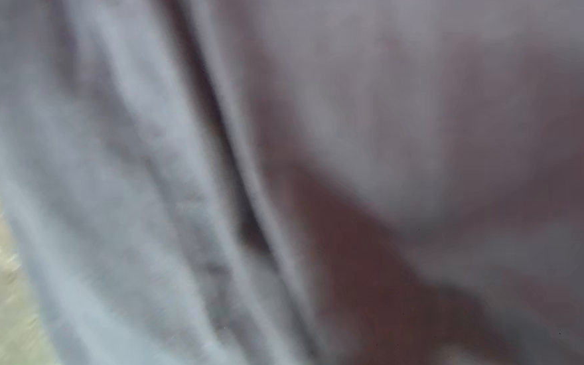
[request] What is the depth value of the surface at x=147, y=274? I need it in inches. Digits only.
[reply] 6.4
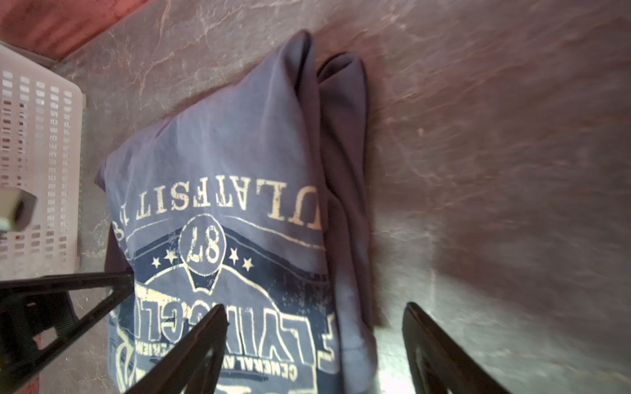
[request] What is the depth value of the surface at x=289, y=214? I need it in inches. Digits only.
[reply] 4.4
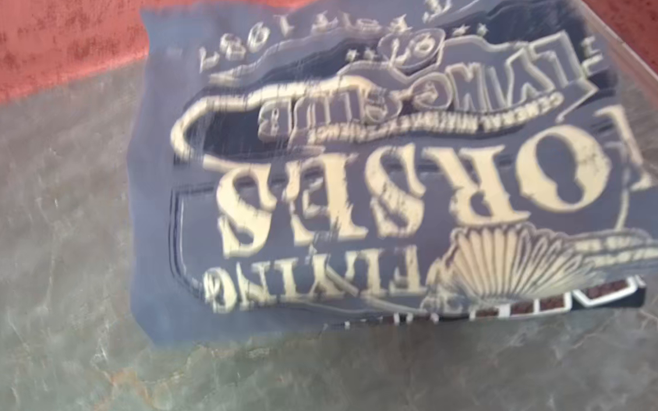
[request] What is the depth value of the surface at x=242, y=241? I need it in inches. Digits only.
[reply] 6.7
